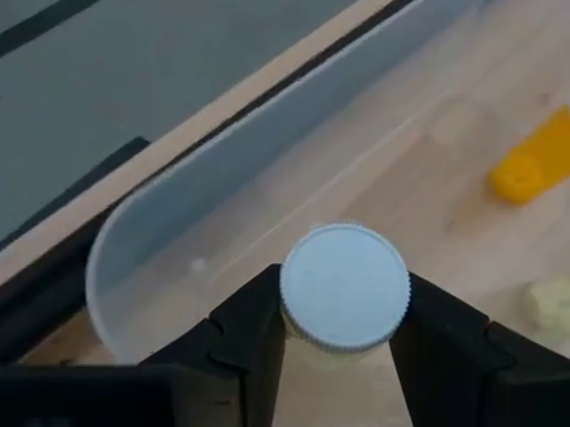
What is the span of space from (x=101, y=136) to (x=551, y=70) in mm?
1036

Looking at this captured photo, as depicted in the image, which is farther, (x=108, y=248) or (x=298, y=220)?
(x=298, y=220)

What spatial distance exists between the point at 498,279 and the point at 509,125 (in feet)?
0.241

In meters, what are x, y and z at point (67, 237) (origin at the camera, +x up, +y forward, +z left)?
(-0.009, 0.153, 0.077)

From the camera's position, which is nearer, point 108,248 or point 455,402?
point 455,402

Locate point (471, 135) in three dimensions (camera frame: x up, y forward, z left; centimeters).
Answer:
(3.5, 18.9, -8.5)

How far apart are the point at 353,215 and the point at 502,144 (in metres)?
0.079

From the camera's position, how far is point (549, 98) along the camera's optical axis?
0.648 feet

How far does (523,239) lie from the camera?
17.5 centimetres

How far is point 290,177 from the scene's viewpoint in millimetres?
178

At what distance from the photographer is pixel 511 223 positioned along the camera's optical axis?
17.7cm

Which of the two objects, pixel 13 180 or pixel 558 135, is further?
pixel 13 180

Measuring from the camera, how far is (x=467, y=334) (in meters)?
0.068

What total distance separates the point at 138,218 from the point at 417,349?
107 mm

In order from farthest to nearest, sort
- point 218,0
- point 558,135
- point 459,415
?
1. point 218,0
2. point 558,135
3. point 459,415

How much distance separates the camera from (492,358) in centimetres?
6.1

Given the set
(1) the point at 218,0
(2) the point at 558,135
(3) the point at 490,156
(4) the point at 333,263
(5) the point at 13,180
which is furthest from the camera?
(1) the point at 218,0

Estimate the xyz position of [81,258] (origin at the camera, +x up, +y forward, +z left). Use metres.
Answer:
(-0.016, 0.155, 0.073)

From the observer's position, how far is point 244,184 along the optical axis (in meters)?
0.175

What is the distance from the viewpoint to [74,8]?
116.9cm

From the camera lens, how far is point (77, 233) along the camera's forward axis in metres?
0.154

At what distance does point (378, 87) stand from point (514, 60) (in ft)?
0.235

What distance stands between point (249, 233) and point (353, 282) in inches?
3.56
